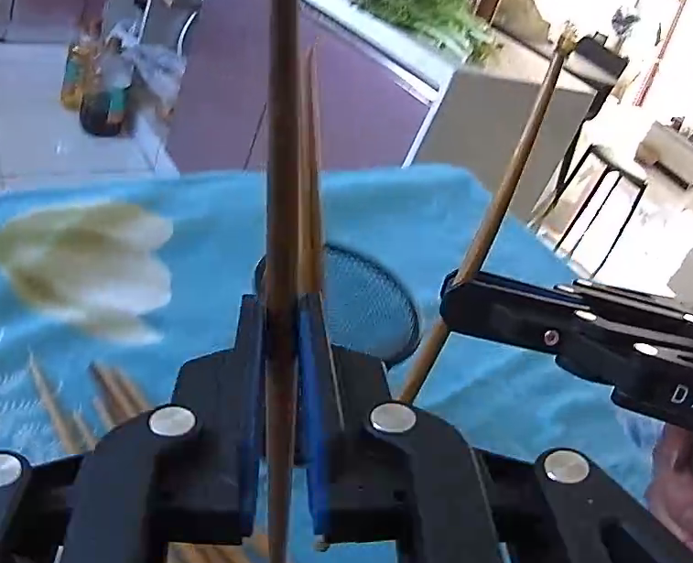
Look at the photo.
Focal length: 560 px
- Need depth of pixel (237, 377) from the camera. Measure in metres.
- 0.094 m.
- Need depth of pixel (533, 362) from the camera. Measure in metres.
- 0.456 m.
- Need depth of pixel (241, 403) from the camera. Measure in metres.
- 0.088 m.
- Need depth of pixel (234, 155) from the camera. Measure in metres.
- 1.365 m.
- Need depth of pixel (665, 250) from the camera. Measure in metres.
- 3.687 m.
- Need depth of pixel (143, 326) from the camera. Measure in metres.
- 0.332 m.
